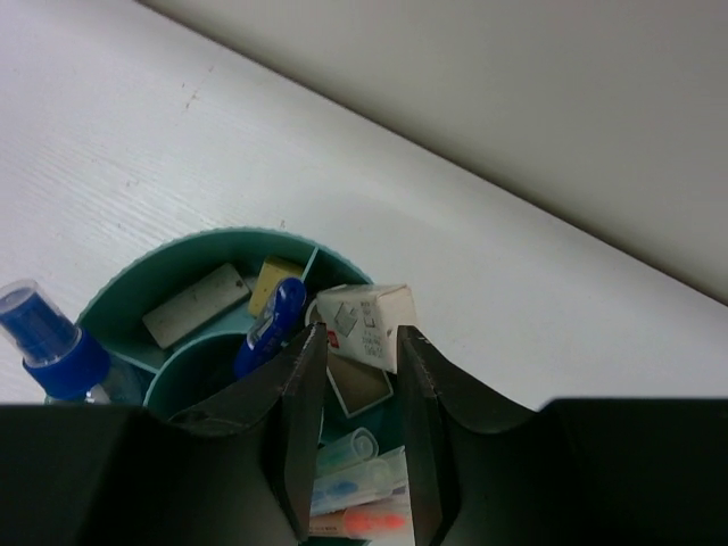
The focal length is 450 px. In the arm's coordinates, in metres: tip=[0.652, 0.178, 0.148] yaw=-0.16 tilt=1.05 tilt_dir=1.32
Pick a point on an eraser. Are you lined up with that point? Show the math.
Eraser: at (216, 292)
Where the gripper would land if lowered straight down: (328, 344)
Error right in the picture ≈ -0.062 m
Error up in the picture ≈ 0.024 m
Picture right, in the arm's axes = (cos(yaw), sin(yaw)) = (cos(-0.16), sin(-0.16)) = (0.987, -0.159)
Picture up, in the arm's axes = (-sin(yaw), cos(yaw)) = (0.159, 0.987)
Move = error right * picture right + error up * picture up = -0.062 * (0.987, -0.159) + 0.024 * (0.159, 0.987) = (-0.057, 0.034) m
Target = tip + move = (0.652, 0.178) + (-0.057, 0.034) = (0.595, 0.212) m
Length of the move = sqrt((-0.057)^2 + 0.034^2) = 0.066 m
Lined up (within 0.02 m)? 0.066 >= 0.02, so no
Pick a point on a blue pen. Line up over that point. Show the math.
Blue pen: at (274, 323)
Where the gripper would land if lowered straight down: (328, 344)
Error right in the picture ≈ -0.027 m
Error up in the picture ≈ 0.002 m
Picture right, in the arm's axes = (cos(yaw), sin(yaw)) = (cos(-0.16), sin(-0.16)) = (0.987, -0.159)
Picture up, in the arm's axes = (-sin(yaw), cos(yaw)) = (0.159, 0.987)
Move = error right * picture right + error up * picture up = -0.027 * (0.987, -0.159) + 0.002 * (0.159, 0.987) = (-0.026, 0.006) m
Target = tip + move = (0.652, 0.178) + (-0.026, 0.006) = (0.626, 0.184) m
Length of the move = sqrt((-0.026)^2 + 0.006^2) = 0.027 m
Already lined up (within 0.02 m)? 0.027 >= 0.02, so no
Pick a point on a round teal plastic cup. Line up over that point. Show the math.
Round teal plastic cup: at (178, 378)
Where the gripper would land if lowered straight down: (328, 344)
Error right in the picture ≈ -0.064 m
Error up in the picture ≈ -0.015 m
Picture right, in the arm's axes = (cos(yaw), sin(yaw)) = (cos(-0.16), sin(-0.16)) = (0.987, -0.159)
Picture up, in the arm's axes = (-sin(yaw), cos(yaw)) = (0.159, 0.987)
Move = error right * picture right + error up * picture up = -0.064 * (0.987, -0.159) + (-0.015) * (0.159, 0.987) = (-0.066, -0.005) m
Target = tip + move = (0.652, 0.178) + (-0.066, -0.005) = (0.586, 0.173) m
Length of the move = sqrt((-0.066)^2 + (-0.005)^2) = 0.066 m
Already lined up (within 0.02 m)? 0.066 >= 0.02, so no
